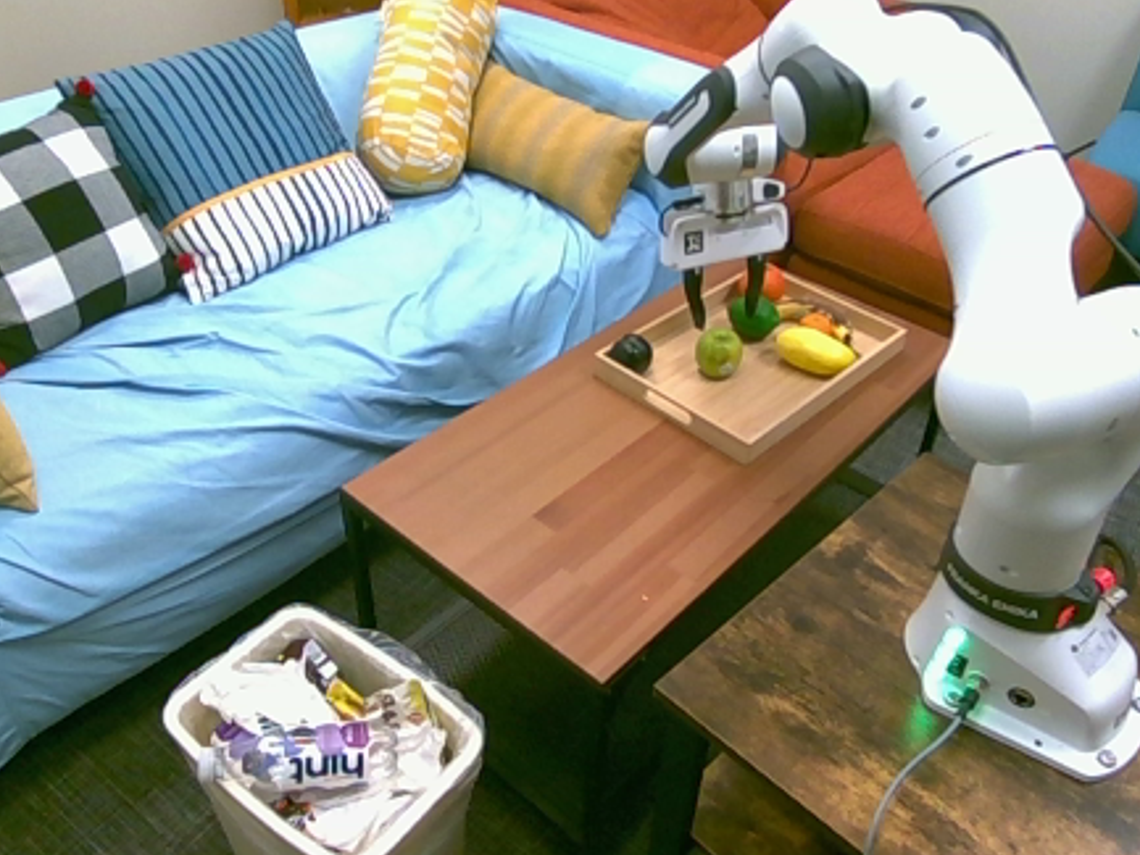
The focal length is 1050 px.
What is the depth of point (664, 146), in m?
1.303
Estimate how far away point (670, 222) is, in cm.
144.4
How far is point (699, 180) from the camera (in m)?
1.329
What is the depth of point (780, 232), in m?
1.509
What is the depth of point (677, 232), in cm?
143.7
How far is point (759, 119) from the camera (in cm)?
116.5
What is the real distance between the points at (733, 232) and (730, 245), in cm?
1.9
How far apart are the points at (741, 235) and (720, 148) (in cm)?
20.1
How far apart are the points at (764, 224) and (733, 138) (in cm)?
21.7
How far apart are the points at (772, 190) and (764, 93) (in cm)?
34.9
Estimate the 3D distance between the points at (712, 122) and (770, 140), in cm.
15.7
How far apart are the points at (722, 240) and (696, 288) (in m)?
0.075
